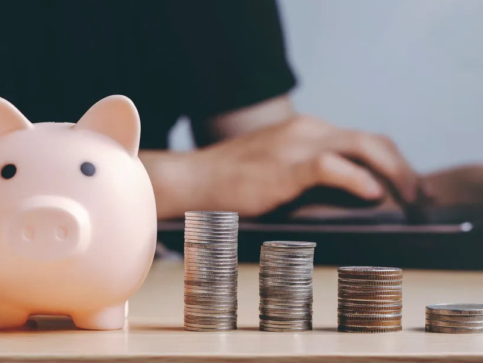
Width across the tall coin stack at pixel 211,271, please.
1.9 cm
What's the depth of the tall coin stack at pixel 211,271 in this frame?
45.4 cm
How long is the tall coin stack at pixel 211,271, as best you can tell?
4.5 cm
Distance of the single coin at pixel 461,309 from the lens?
46.2 cm
